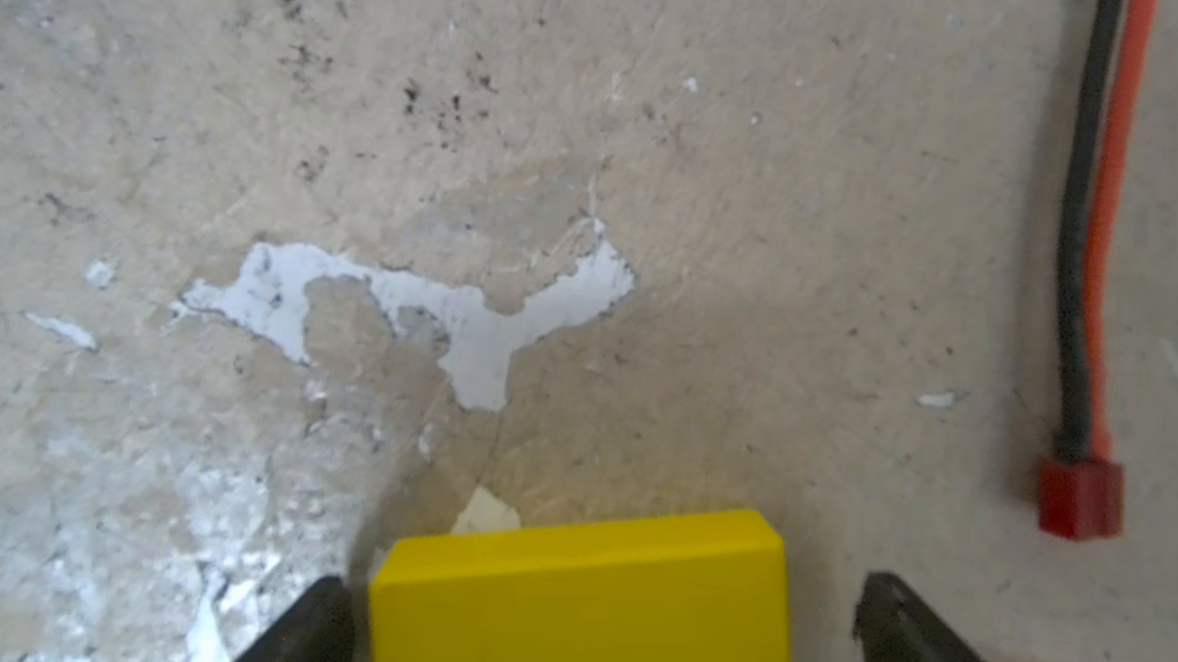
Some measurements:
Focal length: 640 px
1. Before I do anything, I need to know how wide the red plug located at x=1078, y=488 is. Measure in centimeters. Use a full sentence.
To grasp the red plug located at x=1078, y=488, the gripper must open about 1.3 cm.
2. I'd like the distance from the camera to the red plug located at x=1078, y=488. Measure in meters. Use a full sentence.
The camera sees the red plug located at x=1078, y=488 at a depth of 0.099 m.
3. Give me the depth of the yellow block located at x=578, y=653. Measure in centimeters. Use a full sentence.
The yellow block located at x=578, y=653 sits 8.7 cm from the camera.
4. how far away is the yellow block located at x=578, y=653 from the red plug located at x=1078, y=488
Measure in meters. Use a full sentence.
The Euclidean distance from the red plug located at x=1078, y=488 to the yellow block located at x=578, y=653 measures 0.080 m.
